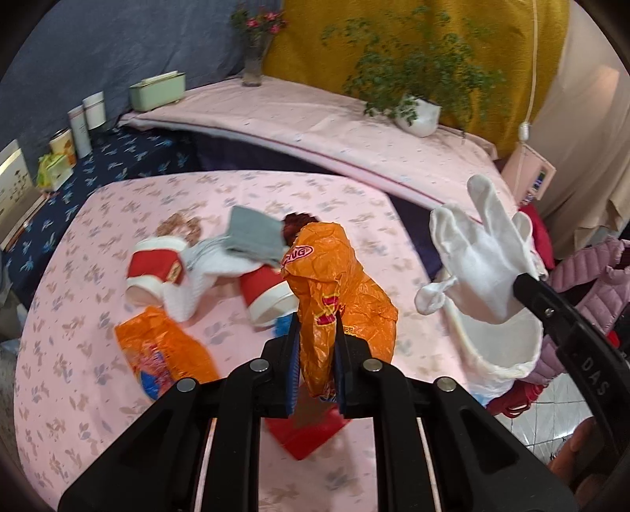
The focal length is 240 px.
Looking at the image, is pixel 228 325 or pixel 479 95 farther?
pixel 479 95

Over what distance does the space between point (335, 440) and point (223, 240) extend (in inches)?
9.48

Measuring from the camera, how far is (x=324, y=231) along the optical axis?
0.379 ft

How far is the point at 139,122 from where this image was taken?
0.57m

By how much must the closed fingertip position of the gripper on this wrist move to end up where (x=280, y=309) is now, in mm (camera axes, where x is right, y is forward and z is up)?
(-37, 119, -22)

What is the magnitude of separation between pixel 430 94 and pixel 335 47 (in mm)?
480

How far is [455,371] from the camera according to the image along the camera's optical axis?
25.0 cm

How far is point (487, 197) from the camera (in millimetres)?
147

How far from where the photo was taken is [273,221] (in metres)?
0.32

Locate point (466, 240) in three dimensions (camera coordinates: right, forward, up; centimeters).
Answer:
(11.0, 15.2, 1.1)

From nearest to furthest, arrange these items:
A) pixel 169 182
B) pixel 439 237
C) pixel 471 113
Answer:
pixel 439 237
pixel 169 182
pixel 471 113

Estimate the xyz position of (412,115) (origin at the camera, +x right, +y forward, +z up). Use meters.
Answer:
(0.319, 0.662, 0.467)

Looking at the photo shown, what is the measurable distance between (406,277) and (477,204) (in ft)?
0.66

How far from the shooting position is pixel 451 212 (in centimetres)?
15.9

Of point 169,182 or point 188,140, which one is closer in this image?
point 169,182

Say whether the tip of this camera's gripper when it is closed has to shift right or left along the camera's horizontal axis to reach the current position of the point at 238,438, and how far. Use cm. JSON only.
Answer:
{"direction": "left", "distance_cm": 1.8}

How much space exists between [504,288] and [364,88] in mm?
795

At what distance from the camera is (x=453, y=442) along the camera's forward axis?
39mm

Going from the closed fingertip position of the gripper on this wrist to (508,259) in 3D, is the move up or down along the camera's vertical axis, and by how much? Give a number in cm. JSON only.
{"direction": "up", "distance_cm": 3.2}

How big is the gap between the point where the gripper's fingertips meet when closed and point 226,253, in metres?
0.15

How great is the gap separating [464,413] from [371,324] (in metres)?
0.07

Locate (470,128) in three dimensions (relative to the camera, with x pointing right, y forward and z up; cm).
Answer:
(68.1, 79.9, 56.2)

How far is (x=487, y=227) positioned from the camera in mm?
150

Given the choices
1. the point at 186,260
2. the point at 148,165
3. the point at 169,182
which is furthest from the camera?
the point at 148,165

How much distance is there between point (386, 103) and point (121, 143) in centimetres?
90.6

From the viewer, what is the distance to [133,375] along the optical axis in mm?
188

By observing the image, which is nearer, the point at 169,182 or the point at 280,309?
the point at 280,309
